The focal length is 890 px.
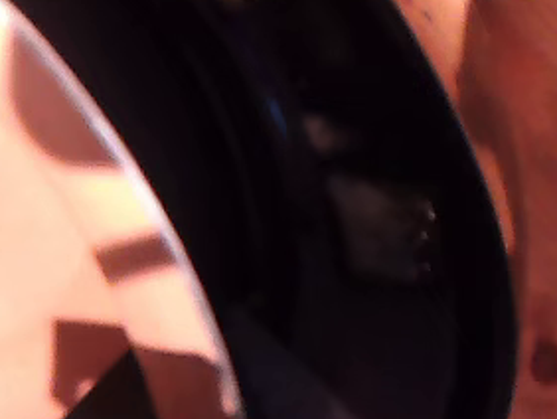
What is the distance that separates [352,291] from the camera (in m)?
0.148

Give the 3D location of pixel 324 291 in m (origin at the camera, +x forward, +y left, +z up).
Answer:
(0.149, -0.007, -0.013)

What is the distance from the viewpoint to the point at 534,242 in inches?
13.11

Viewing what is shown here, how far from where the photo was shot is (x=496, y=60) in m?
0.313

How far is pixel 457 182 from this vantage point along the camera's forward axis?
0.460ft

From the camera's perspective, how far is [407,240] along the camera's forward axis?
5.69 inches

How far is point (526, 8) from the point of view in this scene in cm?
30.6

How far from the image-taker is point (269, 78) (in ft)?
0.458

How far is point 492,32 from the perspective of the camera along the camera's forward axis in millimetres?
309

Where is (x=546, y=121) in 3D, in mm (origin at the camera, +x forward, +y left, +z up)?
(318, -90, 31)

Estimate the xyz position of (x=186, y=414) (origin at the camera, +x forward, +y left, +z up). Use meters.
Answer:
(0.095, 0.010, -0.021)

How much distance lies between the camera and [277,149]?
143mm
